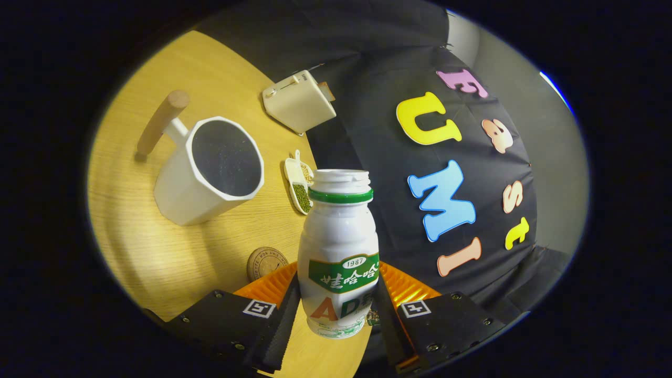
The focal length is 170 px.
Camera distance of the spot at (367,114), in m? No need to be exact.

0.73 meters

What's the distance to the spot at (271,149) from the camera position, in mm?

399 millimeters

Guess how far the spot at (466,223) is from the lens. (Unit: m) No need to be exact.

0.66 meters

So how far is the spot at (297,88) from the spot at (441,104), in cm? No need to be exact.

75 centimeters

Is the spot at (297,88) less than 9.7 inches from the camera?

Nope

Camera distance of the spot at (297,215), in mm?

375 millimeters

